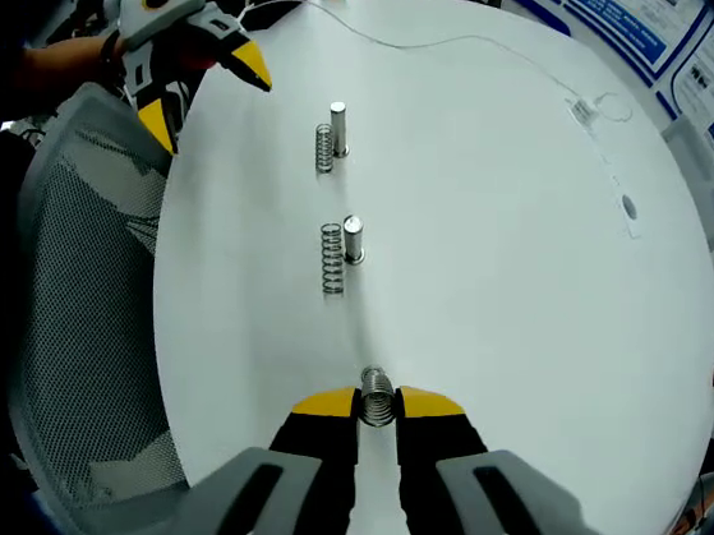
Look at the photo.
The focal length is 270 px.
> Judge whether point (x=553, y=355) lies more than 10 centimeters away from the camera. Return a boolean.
true
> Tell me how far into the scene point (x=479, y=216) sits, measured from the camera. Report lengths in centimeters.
roughly 21.7 centimeters
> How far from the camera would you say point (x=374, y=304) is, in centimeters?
roughly 19.6 centimeters
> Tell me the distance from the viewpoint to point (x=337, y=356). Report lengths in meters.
roughly 0.186 meters
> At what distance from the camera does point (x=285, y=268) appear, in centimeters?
roughly 20.4 centimeters
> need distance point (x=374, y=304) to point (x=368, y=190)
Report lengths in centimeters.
roughly 9.6 centimeters
